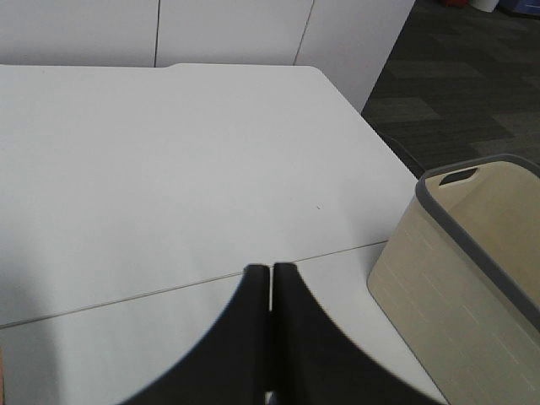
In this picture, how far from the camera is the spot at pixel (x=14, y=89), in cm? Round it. about 80 cm
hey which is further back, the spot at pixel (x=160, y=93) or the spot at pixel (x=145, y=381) the spot at pixel (x=160, y=93)
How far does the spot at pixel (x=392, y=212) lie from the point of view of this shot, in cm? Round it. about 80 cm
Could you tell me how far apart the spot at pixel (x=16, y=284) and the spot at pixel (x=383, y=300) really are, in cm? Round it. about 50 cm
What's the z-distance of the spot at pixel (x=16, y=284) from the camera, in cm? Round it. about 52 cm
